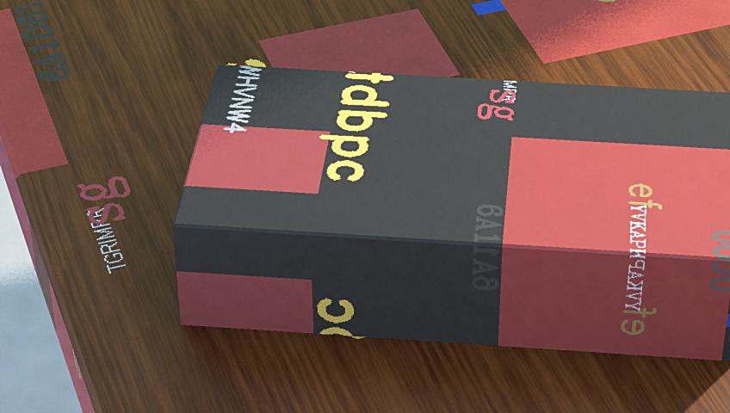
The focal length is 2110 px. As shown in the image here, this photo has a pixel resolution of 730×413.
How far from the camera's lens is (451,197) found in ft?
2.171

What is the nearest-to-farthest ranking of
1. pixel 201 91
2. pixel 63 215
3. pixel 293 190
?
pixel 293 190 < pixel 63 215 < pixel 201 91

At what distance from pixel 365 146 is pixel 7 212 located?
1.100 meters

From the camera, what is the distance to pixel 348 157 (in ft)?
2.225

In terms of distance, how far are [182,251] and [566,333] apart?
0.124 meters

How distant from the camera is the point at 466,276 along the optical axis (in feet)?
2.144

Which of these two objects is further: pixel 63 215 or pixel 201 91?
pixel 201 91

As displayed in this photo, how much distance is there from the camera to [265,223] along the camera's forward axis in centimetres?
65.3

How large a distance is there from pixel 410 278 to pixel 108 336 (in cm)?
10.1

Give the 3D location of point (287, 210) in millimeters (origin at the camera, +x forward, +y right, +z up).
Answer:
(658, -24, -1)

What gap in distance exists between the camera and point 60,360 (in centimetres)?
160.5

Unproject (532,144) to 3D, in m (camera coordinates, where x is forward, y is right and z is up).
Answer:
(0.682, 0.054, 0.020)

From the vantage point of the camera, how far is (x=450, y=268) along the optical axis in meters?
0.652

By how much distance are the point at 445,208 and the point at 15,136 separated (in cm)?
18.3

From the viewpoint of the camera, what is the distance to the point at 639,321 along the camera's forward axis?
2.157ft

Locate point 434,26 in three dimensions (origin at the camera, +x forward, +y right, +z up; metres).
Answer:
(0.810, 0.027, 0.069)

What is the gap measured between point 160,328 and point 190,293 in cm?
1.8

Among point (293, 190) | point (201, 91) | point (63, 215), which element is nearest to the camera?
point (293, 190)

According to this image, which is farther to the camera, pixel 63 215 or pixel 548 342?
pixel 63 215

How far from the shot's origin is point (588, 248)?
642 millimetres

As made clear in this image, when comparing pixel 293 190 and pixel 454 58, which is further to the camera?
pixel 454 58

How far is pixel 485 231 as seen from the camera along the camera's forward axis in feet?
2.129

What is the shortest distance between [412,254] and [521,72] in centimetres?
15.7
